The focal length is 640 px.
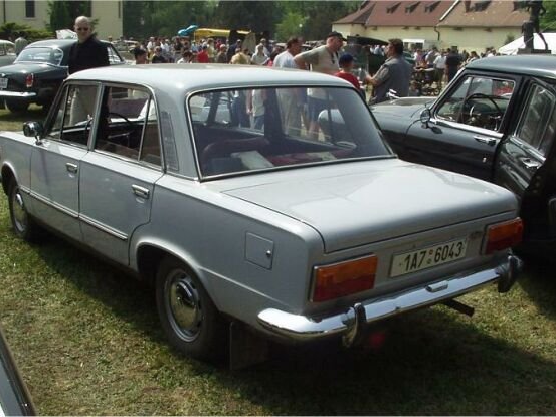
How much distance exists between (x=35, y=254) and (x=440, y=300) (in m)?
3.30

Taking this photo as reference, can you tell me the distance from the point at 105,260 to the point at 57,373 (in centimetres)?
82

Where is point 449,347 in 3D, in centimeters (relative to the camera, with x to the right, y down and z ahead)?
(100, 81, 376)

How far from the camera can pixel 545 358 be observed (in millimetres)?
3707

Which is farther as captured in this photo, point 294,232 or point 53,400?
point 53,400

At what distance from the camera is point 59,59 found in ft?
42.8

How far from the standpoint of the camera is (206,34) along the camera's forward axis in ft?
172

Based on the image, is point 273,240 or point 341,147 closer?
point 273,240

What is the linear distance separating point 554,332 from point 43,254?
3.73m

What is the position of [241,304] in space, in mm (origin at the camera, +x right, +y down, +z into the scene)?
(-165, 439, 2926)

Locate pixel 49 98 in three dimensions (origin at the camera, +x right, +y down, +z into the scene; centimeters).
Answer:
(-455, -219, 1278)

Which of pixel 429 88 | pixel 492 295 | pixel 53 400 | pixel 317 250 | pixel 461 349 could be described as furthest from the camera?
pixel 429 88

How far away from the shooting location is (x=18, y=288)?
444 cm

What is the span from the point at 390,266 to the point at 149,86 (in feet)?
5.70

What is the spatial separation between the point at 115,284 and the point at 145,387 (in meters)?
1.38

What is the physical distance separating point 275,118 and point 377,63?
2220 centimetres

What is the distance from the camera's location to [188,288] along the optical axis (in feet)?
11.0

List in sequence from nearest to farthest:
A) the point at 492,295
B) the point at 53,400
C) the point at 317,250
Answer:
the point at 317,250, the point at 53,400, the point at 492,295

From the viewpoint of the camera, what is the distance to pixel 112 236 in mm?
3791

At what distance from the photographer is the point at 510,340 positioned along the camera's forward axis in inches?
154

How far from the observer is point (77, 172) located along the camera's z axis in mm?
4087

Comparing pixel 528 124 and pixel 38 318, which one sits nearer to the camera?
pixel 38 318

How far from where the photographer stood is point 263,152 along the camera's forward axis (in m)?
3.57
